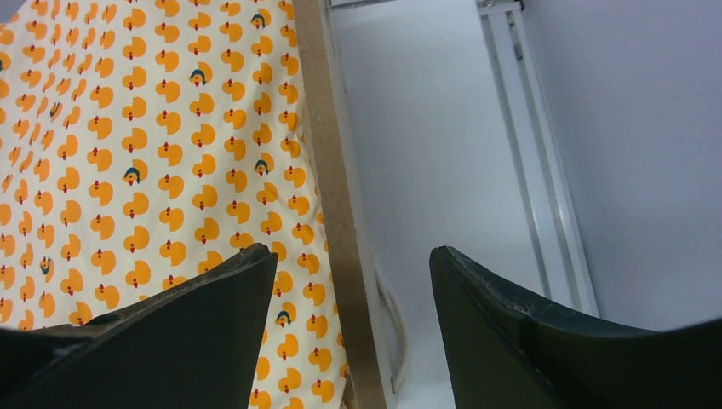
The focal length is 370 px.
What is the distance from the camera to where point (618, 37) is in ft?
1.075

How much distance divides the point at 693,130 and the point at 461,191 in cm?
19.9

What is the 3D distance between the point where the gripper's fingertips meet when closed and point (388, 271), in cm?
26.1

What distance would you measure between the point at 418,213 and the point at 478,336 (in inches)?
12.77

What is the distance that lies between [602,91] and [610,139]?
47 millimetres

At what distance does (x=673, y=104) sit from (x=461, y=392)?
12.11 inches

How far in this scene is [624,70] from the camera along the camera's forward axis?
12.83 inches

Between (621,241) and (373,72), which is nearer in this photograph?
(621,241)

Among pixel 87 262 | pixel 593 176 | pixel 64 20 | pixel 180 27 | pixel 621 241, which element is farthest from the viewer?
pixel 593 176

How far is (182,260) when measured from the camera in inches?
9.19

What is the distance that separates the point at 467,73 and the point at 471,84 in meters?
0.014

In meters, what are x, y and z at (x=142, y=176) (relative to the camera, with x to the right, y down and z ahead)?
(-0.141, -0.018, 0.239)

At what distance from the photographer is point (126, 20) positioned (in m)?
0.257

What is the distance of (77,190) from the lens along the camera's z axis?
237mm

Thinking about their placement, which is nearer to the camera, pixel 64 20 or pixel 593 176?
pixel 64 20

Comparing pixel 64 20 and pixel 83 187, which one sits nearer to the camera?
pixel 83 187

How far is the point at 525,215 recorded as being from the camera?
0.411 m

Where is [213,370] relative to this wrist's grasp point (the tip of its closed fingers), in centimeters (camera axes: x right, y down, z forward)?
(-3.2, 2.2, -6.1)

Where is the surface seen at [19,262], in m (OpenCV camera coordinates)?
(-0.230, 0.040, 0.248)

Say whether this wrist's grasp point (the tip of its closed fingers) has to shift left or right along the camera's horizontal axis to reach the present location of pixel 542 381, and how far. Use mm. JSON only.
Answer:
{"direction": "right", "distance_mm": 33}

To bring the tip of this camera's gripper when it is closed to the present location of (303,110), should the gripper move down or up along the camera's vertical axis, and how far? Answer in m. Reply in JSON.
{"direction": "up", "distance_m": 0.091}

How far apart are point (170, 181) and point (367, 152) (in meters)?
0.230

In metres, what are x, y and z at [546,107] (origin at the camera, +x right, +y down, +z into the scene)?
(0.227, -0.116, 0.443)

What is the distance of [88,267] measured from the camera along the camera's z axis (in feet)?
0.756

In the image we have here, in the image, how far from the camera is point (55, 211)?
238mm

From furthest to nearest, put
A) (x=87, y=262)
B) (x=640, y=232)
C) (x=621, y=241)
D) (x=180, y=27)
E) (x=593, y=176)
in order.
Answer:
1. (x=593, y=176)
2. (x=621, y=241)
3. (x=640, y=232)
4. (x=180, y=27)
5. (x=87, y=262)

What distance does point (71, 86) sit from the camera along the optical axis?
0.850ft
